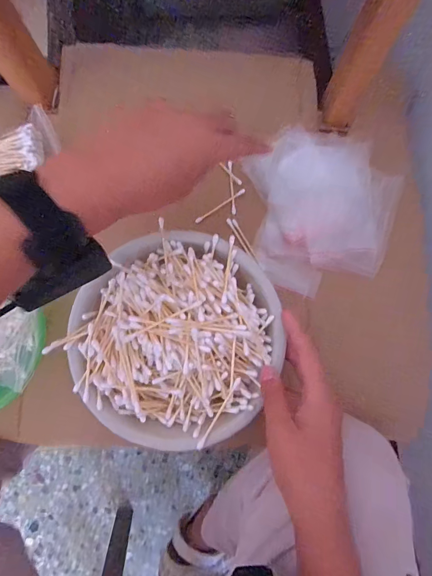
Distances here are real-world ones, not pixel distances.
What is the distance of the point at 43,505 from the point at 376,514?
2.422 ft

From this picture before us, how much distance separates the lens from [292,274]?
0.37 m

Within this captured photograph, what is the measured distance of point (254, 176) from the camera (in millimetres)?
386

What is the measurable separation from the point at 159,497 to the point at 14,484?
33.1cm

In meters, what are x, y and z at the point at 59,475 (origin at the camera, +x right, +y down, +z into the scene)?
(-0.355, 0.424, 0.740)

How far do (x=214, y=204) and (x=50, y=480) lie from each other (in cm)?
74.4

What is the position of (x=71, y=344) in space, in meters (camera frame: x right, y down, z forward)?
(-0.132, 0.052, 0.298)

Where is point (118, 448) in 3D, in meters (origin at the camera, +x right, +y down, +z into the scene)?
(-0.226, 0.373, 0.758)

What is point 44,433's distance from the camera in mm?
741

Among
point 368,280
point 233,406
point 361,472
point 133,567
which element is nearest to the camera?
point 233,406

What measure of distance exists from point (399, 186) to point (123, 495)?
80.8 centimetres

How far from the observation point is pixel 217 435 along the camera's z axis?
288 millimetres

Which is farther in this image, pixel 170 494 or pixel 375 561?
pixel 170 494

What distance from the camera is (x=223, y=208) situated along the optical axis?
388 millimetres

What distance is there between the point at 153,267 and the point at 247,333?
10.6cm

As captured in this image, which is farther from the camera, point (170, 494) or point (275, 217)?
point (170, 494)

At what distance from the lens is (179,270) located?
0.30 m

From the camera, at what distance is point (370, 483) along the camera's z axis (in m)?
0.32

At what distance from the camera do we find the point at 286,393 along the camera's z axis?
27.0cm

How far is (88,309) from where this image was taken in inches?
12.00

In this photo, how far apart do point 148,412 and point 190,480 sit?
1.822ft

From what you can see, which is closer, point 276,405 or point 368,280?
point 276,405

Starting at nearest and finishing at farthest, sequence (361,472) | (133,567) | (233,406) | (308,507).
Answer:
1. (308,507)
2. (233,406)
3. (361,472)
4. (133,567)
